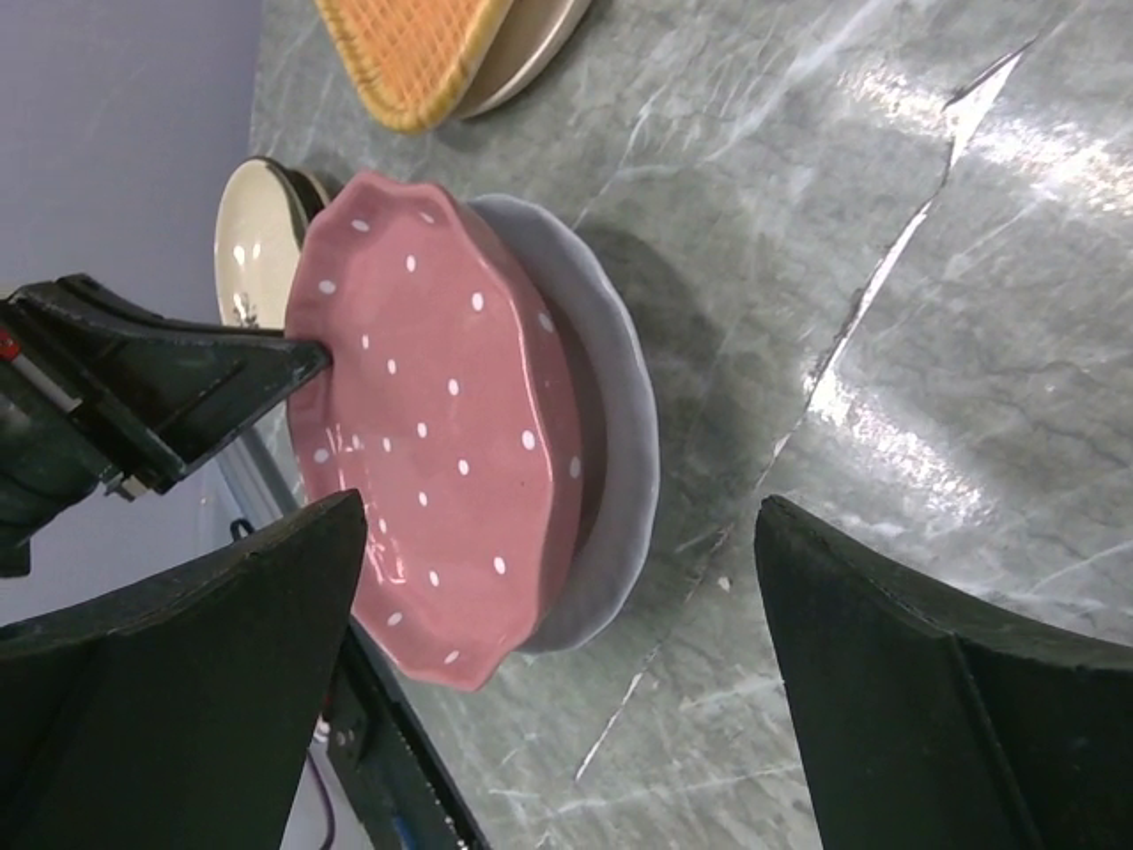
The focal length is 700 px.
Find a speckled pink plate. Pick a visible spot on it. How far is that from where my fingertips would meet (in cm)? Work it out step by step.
Where the fingertips would meet: pixel (554, 507), depth ≈ 14.9 cm
Speckled pink plate: pixel (443, 415), depth ≈ 25.9 cm
Ahead = object depth − fingertip depth = 25.9 − 14.9 = 11.0 cm
Right of the fingertips ≈ -4.6 cm
Down from the fingertips ≈ -2.1 cm
Total distance = √(ahead² + right² + down²) = √(11.0² + (-4.6)² + (-2.1)²) = 12.1 cm
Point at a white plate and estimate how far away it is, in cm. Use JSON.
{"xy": [556, 257], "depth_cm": 23.9}
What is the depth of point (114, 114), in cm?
50.9
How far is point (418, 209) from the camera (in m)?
0.240
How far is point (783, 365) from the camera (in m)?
0.220
